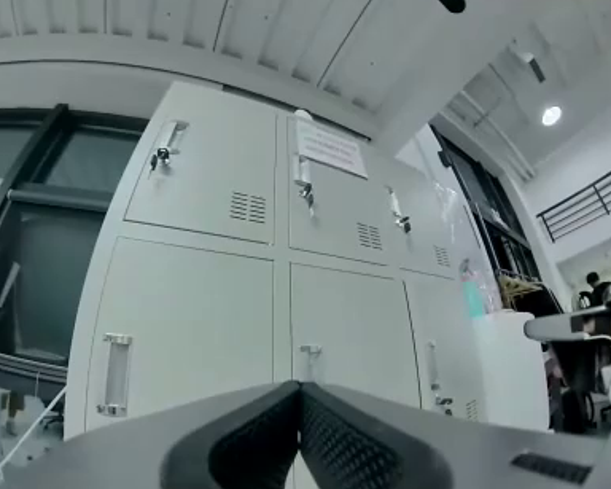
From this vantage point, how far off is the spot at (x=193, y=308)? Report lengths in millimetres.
321 mm or so.

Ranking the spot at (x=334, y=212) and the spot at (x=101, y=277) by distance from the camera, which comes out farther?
I'd go with the spot at (x=334, y=212).

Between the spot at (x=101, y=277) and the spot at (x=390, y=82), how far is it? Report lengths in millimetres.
Best guess: 1950 mm.

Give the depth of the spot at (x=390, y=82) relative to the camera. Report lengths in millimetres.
Estimated at 1517 mm.

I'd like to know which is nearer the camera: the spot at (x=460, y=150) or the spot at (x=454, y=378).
Closer: the spot at (x=454, y=378)

